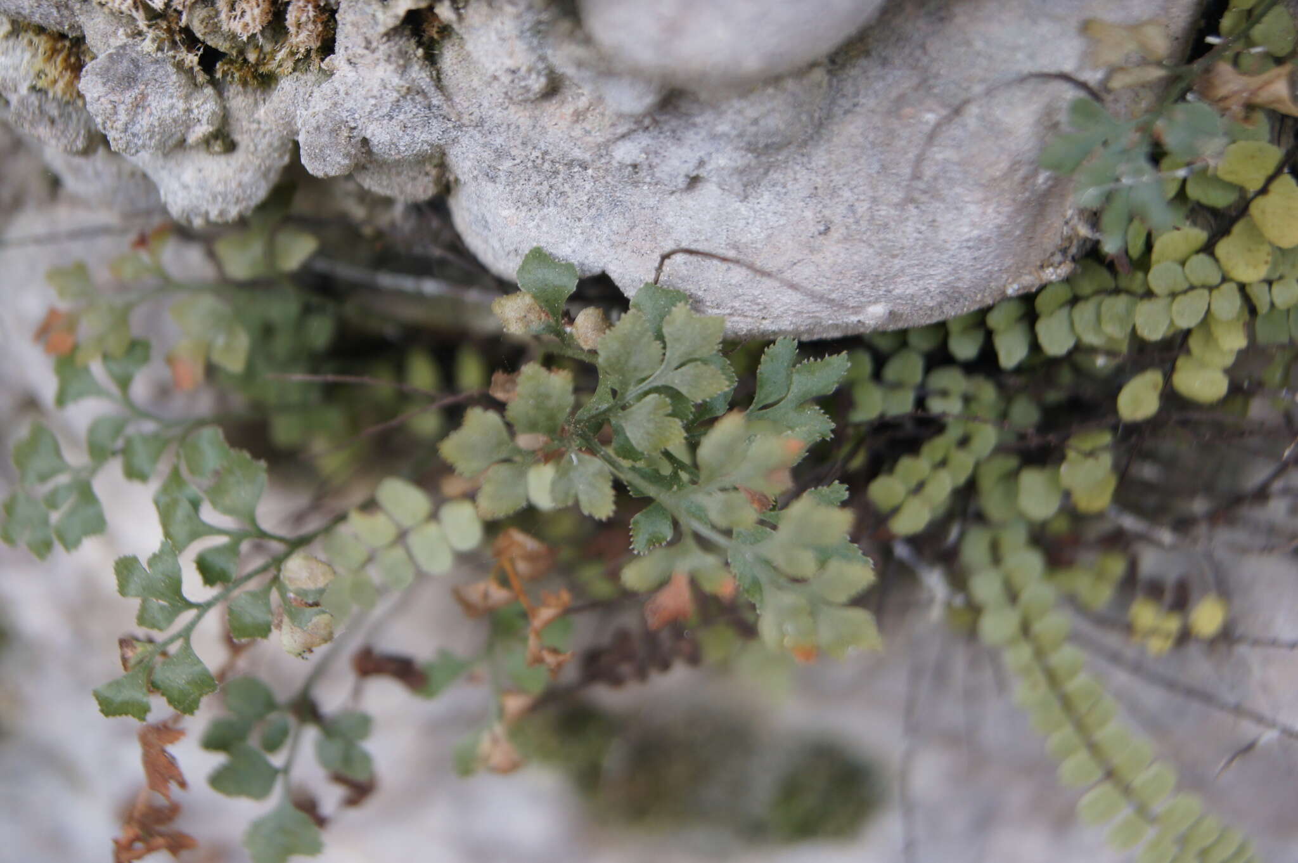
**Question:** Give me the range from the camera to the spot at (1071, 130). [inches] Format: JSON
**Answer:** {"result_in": 4.9}

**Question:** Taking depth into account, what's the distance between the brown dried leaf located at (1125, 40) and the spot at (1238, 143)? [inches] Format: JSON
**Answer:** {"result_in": 0.8}

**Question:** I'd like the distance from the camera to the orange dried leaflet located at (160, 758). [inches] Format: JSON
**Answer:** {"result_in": 5.5}

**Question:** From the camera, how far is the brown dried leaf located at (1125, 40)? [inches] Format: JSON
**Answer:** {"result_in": 4.8}

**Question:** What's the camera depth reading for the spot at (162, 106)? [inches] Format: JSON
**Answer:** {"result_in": 5.4}

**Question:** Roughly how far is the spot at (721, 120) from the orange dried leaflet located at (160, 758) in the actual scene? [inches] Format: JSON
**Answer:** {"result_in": 4.3}

